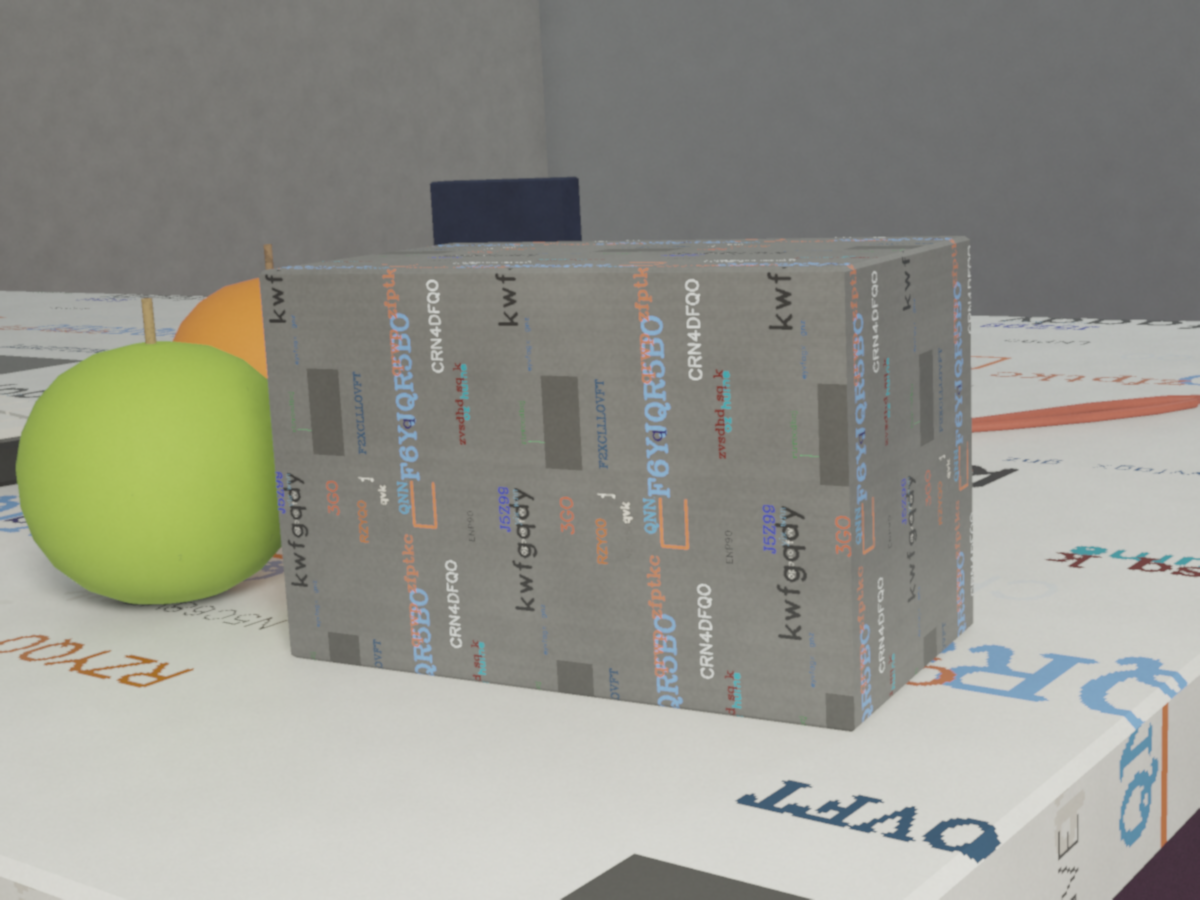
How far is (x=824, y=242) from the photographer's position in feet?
1.080

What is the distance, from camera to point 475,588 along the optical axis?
319 millimetres

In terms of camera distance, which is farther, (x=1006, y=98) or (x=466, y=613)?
(x=1006, y=98)

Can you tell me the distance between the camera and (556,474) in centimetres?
30.5

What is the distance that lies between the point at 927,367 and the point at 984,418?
258mm

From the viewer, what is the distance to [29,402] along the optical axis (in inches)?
23.78

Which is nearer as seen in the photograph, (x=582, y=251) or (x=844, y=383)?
(x=844, y=383)

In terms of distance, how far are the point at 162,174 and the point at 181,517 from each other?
393.2 centimetres

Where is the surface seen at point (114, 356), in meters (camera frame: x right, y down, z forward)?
(-0.107, -0.021, 0.377)

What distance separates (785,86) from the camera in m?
4.683

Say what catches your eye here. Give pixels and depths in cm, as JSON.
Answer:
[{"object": "box", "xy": [631, 466], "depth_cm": 29.8}]

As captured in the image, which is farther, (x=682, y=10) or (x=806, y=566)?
(x=682, y=10)

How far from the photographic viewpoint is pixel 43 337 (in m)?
0.989

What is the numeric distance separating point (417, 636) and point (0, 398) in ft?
1.136

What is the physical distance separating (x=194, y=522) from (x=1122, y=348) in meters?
0.477

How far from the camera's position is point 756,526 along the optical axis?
288mm

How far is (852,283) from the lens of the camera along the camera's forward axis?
275 mm

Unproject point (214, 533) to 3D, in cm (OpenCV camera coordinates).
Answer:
(-8.3, 1.8, 36.9)
